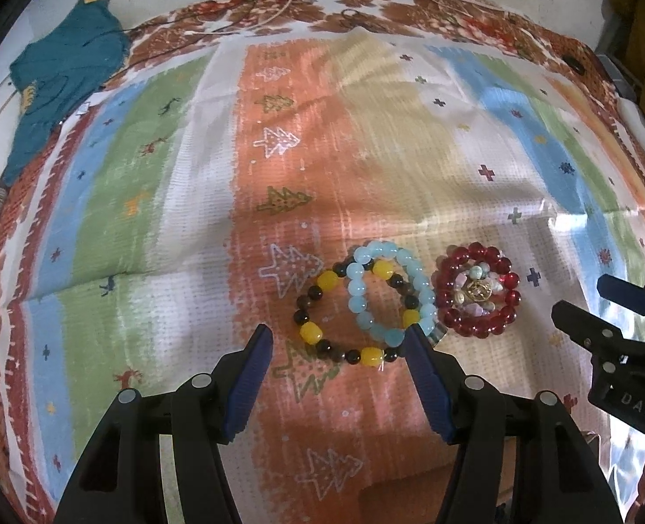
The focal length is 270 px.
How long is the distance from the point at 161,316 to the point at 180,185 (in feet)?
0.388

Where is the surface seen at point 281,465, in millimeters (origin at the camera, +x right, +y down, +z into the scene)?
(-26, 120, 125)

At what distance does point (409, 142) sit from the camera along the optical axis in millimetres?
227

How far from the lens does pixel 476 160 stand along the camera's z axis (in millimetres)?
218

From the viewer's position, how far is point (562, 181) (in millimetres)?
208

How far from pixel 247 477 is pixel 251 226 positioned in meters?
0.167

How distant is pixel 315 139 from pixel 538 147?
0.278 metres

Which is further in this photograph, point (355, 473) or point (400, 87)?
point (400, 87)

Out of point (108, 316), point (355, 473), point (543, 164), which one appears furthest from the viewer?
point (543, 164)

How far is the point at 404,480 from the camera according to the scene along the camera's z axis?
125mm

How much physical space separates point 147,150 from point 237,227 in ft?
0.554

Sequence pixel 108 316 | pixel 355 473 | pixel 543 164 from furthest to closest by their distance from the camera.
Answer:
1. pixel 543 164
2. pixel 108 316
3. pixel 355 473

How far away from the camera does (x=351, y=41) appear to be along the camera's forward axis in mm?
321

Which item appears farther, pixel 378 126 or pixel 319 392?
pixel 378 126

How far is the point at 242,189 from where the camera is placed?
21.1 cm

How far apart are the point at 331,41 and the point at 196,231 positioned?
0.372 meters

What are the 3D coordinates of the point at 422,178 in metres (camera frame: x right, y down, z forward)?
(0.083, -0.071, 0.209)

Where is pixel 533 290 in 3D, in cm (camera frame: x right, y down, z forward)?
(16.9, 2.3, 16.9)

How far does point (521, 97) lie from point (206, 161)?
46.4 cm

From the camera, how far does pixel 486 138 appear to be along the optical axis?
0.759 ft

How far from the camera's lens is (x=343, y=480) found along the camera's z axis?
125mm

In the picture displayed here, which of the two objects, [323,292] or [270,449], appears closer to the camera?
[270,449]

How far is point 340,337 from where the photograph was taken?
0.165m
